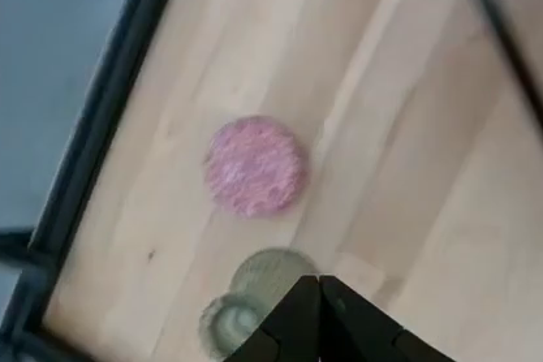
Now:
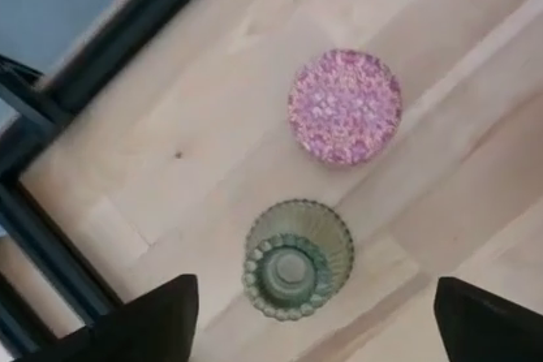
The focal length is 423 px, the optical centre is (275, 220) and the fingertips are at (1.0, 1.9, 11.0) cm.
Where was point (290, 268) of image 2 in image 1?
[238, 321]
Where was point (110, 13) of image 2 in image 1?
[60, 165]
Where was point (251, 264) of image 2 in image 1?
[206, 331]
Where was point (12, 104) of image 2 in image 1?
[11, 267]
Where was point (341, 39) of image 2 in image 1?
[240, 109]
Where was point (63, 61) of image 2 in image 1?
[40, 217]
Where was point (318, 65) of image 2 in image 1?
[219, 142]
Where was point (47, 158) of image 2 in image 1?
[55, 298]
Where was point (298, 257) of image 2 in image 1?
[242, 310]
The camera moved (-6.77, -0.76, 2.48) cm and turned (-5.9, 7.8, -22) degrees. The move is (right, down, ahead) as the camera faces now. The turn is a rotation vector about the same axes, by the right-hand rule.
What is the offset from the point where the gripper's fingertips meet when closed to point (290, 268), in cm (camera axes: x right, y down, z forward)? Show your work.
In image 1: (238, 321)
Lens distortion: small
Without the rotation = (238, 321) rotated by (5.9, -7.8, 22) degrees = (154, 247)
Shift in x = 154 - 290 = -136 px
Pixels from centre = 154 - 275 = -121 px
Depth = (focal length * move right - pixels from centre * move ahead) / shift = (423 * (-6.77) - (-121) * 2.48) / (-136) = (-2863.71 - (-300.08)) / (-136) = -2563.63 / (-136) = 18.9 cm
Right of the camera = (x - centre x) * depth / focal length = (290 - 275) * 18.9 / 423 = 0.7 cm
Down from the camera = (y - centre y) * depth / focal length = (268 - 220) * 18.9 / 423 = 2.1 cm
Offset = (right, down, depth) - fingertips = (0.7, 2.1, 18.9) - (1.0, 1.9, 11.0) = (-0.3, 0.2, 7.9) cm
If I closed now, would that point be between the fingertips? no
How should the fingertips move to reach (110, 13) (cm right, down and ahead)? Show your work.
In image 1: (60, 165)
Lens distortion: small
Without the rotation = (60, 165) rotated by (5.9, -7.8, 22) degrees = (26, 17)
Shift in x = 26 - 110 = -84 px
Pixels from centre = 26 - 275 = -249 px
Depth = (focal length * move right - pixels from centre * move ahead) / shift = (423 * (-6.77) - (-249) * 2.48) / (-84) = (-2863.71 - (-617.52)) / (-84) = -2246.19 / (-84) = 26.7 cm
Right of the camera: about -10.6 cm
Down from the camera: about -13.2 cm
Offset = (right, down, depth) - fingertips = (-10.6, -13.2, 26.7) - (1.0, 1.9, 11.0) = (-11.6, -15.1, 15.7) cm
If I closed now, would that point be between the fingertips? no
